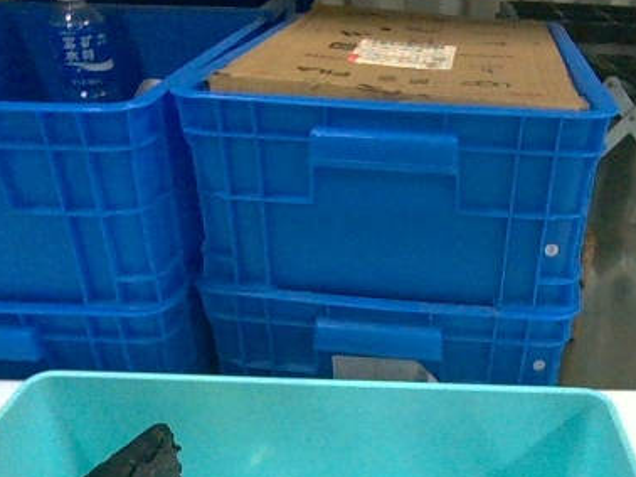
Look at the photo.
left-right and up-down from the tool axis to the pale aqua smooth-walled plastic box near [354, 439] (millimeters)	36 to the left, then 185 down
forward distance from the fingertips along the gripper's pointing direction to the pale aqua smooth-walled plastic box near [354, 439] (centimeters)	21.0
